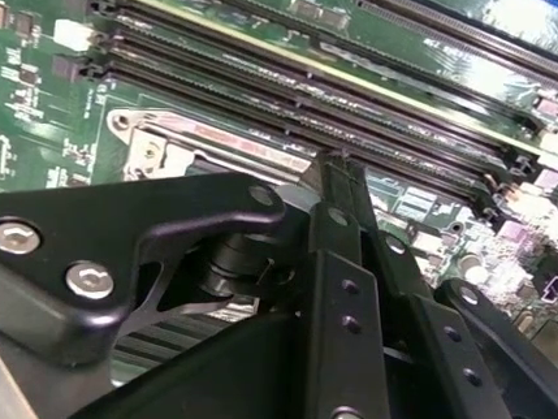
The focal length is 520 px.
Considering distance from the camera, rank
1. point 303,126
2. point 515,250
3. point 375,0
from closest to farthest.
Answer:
point 375,0, point 303,126, point 515,250

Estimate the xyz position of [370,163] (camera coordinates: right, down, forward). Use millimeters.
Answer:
(31, -16, 177)

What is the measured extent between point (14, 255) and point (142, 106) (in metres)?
0.110

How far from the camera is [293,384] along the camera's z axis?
7.4 centimetres

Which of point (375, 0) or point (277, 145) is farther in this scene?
point (277, 145)

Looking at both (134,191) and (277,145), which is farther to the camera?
(277,145)

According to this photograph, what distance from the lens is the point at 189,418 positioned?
6.5 centimetres

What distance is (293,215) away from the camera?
0.398 ft

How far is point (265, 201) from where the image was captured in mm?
115

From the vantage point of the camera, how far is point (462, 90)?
0.161m

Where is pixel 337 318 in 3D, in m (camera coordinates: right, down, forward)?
(0.010, 0.018, 0.084)

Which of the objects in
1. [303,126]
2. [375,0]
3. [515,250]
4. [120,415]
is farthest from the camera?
[515,250]

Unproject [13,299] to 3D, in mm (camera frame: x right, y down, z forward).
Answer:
(-35, 12, 69)

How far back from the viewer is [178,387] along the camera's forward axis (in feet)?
0.223

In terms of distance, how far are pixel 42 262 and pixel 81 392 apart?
0.019 m

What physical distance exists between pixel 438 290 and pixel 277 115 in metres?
0.080

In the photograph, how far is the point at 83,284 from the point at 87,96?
117 mm

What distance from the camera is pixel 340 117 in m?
0.168

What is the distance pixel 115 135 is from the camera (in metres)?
0.180

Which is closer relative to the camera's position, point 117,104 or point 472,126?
point 472,126

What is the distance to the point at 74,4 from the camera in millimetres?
141

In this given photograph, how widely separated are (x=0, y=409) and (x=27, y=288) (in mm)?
18
